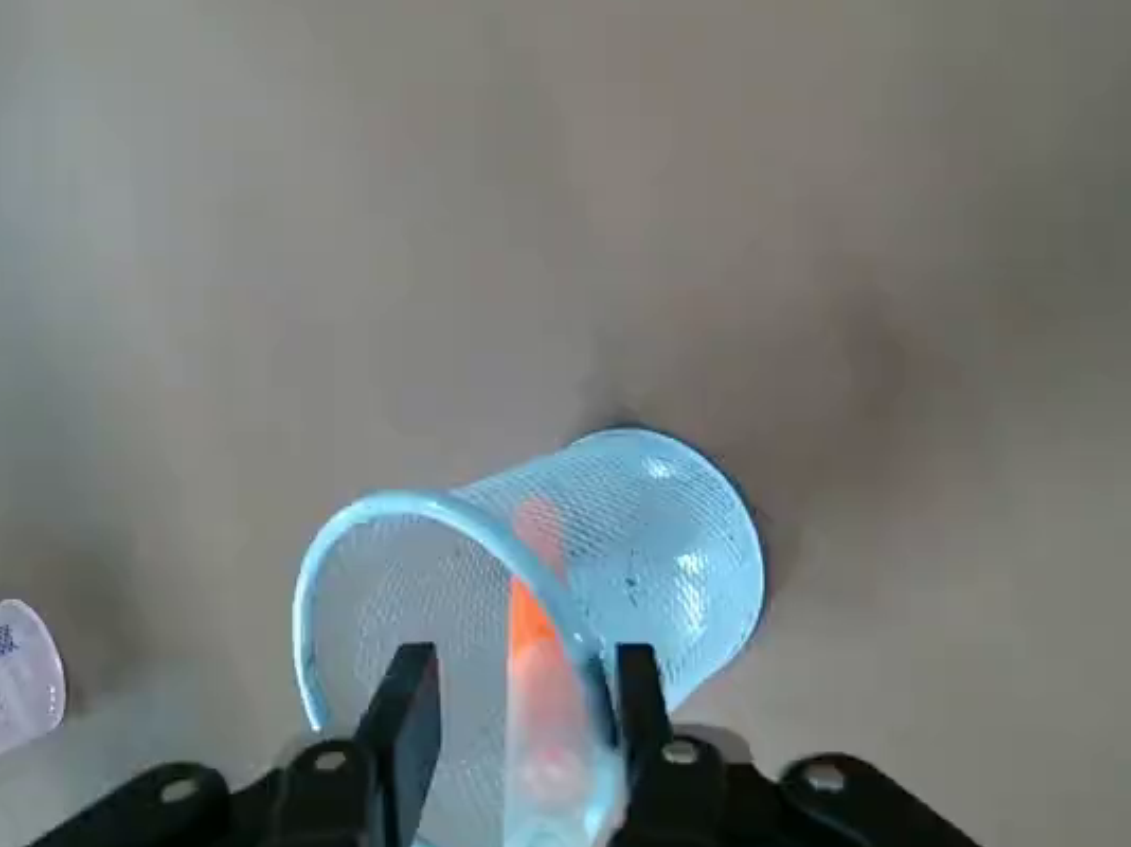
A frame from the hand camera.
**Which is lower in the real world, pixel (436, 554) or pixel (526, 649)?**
Of pixel (436, 554) and pixel (526, 649), pixel (436, 554) is lower.

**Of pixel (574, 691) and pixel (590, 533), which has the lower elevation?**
Of pixel (574, 691) and pixel (590, 533), pixel (590, 533) is lower.

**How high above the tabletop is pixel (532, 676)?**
Pixel (532, 676) is 10 centimetres above the tabletop.

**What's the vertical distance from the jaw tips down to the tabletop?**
The tool tip's height over the tabletop is 10 centimetres.

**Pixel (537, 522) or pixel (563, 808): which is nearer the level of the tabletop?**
The one that's lower is pixel (537, 522).

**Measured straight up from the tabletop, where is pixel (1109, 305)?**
Pixel (1109, 305) is 0 centimetres above the tabletop.

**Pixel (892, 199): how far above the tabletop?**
Relative to the tabletop, the height of pixel (892, 199) is 0 centimetres.

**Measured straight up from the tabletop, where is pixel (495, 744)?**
Measured up from the tabletop, pixel (495, 744) is at 7 centimetres.

